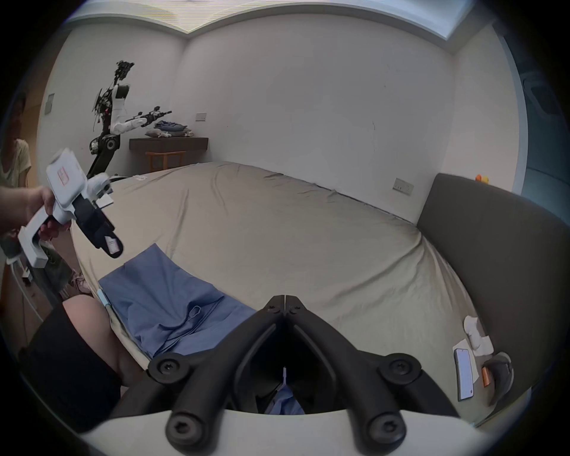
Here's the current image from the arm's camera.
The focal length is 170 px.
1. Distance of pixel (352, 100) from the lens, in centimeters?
Approximately 103.6 cm.
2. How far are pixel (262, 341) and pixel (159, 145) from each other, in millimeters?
About 1784 mm apart.
